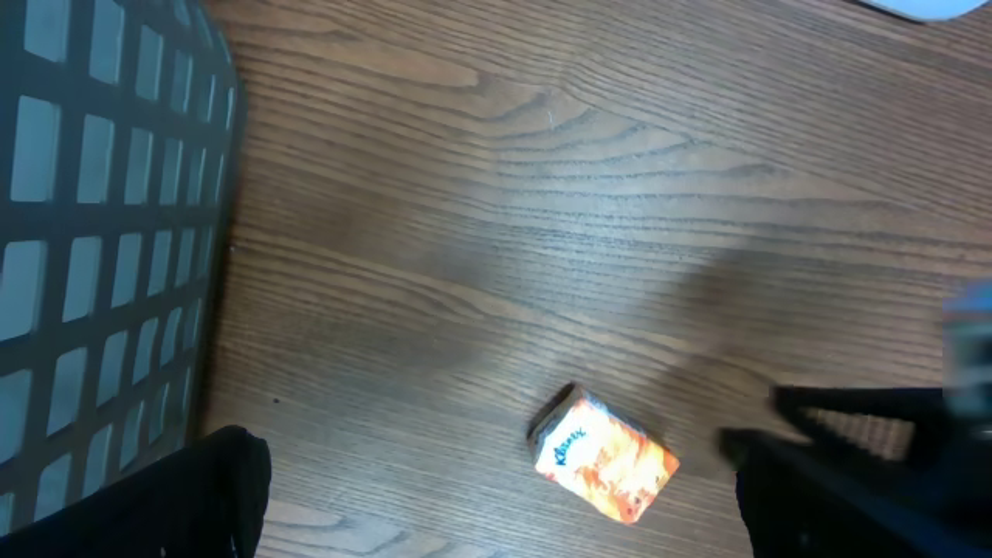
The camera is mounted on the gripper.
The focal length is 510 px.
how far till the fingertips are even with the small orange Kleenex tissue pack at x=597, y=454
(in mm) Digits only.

148

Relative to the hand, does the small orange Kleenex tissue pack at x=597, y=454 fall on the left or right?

right

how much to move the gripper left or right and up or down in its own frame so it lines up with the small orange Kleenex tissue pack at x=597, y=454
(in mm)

right 58, down 148

